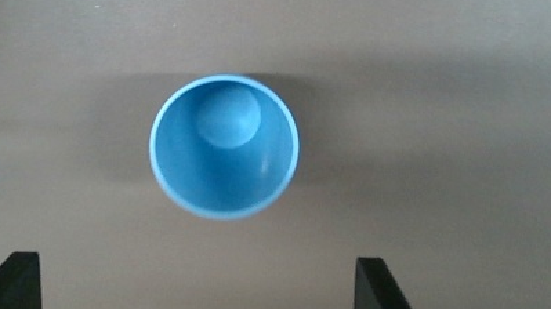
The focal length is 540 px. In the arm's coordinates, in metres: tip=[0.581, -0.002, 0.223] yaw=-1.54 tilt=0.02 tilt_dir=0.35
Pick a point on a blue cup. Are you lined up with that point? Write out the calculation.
Blue cup: at (223, 146)
Going straight down, the gripper lands at: (220, 151)
Gap right in the image ≈ 0.001 m
Gap up in the image ≈ 0.002 m
Image right, in the arm's axes = (cos(yaw), sin(yaw)) = (cos(-1.54), sin(-1.54)) = (0.031, -1.000)
Image up, in the arm's axes = (-sin(yaw), cos(yaw)) = (1.000, 0.031)
Move = gap right × image right + gap up × image up = 0.001 × (0.031, -1.000) + 0.002 × (1.000, 0.031) = (0.002, -0.001) m
Target = tip + move = (0.581, -0.002) + (0.002, -0.001) = (0.583, -0.003) m
Distance to move = √(0.002² + (-0.001)²) = 0.002 m
Lined up (within 0.02 m)? 0.002 < 0.02, so yes
